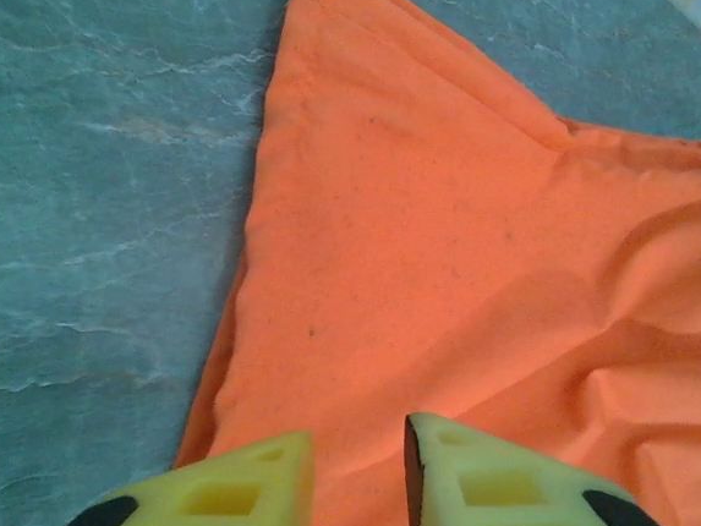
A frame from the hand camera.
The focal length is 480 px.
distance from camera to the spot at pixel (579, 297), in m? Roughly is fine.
Approximately 0.33 meters
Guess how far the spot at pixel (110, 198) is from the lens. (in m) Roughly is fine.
Approximately 0.19 meters
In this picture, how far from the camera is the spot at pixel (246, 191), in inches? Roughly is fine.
Approximately 9 inches
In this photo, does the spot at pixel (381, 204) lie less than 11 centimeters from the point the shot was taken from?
No
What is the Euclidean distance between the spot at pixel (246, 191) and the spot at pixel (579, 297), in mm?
Approximately 243 millimeters
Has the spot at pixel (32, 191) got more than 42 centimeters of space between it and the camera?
No
